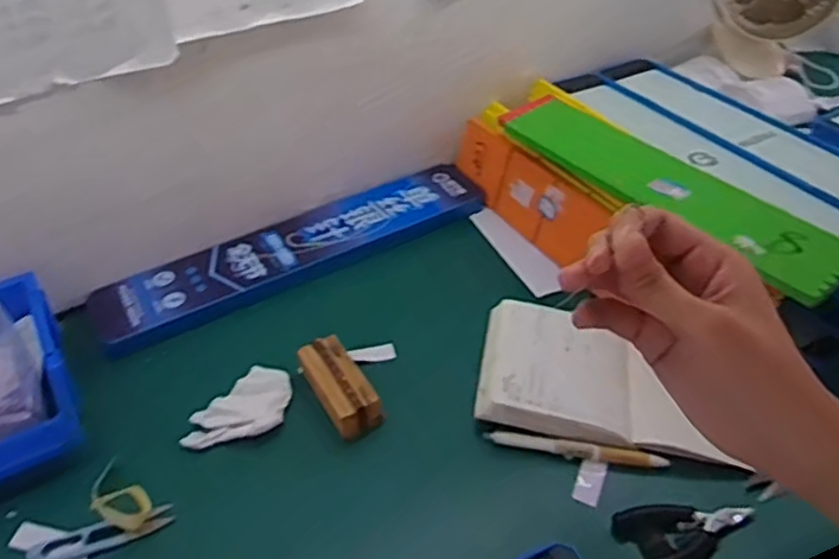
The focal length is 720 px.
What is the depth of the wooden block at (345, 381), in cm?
62.8
